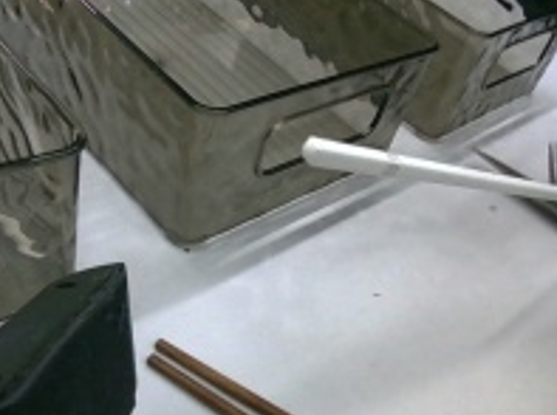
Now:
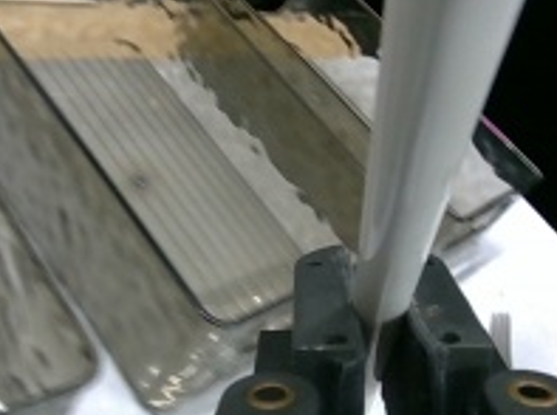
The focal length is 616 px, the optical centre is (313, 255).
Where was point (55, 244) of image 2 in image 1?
[73, 109]
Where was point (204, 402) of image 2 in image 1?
[237, 238]
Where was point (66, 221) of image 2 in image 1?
[75, 78]
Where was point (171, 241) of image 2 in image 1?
hidden
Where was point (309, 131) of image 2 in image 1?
out of view
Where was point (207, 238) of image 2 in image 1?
hidden
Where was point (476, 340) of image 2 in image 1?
on the gripper
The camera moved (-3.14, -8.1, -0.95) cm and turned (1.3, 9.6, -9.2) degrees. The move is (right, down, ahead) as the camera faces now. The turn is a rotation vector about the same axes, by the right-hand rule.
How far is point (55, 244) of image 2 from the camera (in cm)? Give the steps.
Same point in image 1: (73, 109)
Lens distortion: small
Without the rotation = (73, 109) rotated by (-1.3, -9.6, 9.2) degrees = (-25, 65)
Parallax in y = 65 - 244 = -179 px
Pixels from centre = 65 - 255 = -190 px
Depth = (focal length · move down - pixels from centre · move ahead) / parallax = (616 · (-8.1) - (-190) · (-0.95)) / (-179) = (-4989.6 - 180.5) / (-179) = -5170.1 / (-179) = 28.9 cm
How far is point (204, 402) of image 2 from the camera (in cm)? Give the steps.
Same point in image 1: (237, 238)
Lens distortion: small
Without the rotation = (237, 238) rotated by (-1.3, -9.6, 9.2) degrees = (132, 231)
Parallax in y = 231 - 402 = -171 px
Pixels from centre = 231 - 255 = -24 px
Depth = (focal length · move down - pixels from centre · move ahead) / parallax = (616 · (-8.1) - (-24) · (-0.95)) / (-171) = (-4989.6 - 22.8) / (-171) = -5012.4 / (-171) = 29.3 cm
